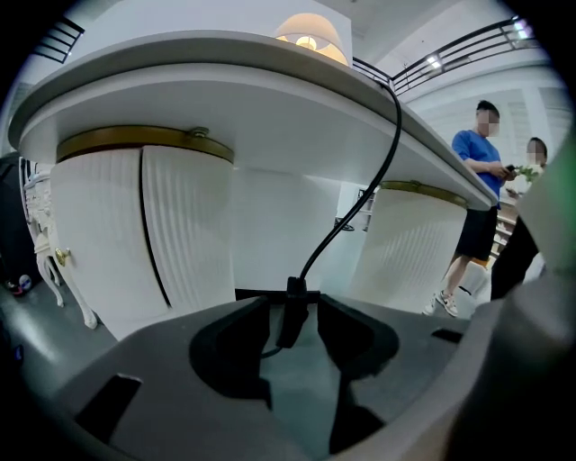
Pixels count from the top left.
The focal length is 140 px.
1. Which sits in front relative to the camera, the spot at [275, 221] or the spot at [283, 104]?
the spot at [283, 104]
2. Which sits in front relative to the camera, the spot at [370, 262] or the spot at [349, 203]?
the spot at [370, 262]
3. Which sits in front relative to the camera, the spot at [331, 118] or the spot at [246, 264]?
the spot at [331, 118]
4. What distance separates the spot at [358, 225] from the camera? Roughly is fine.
approximately 3.65 metres
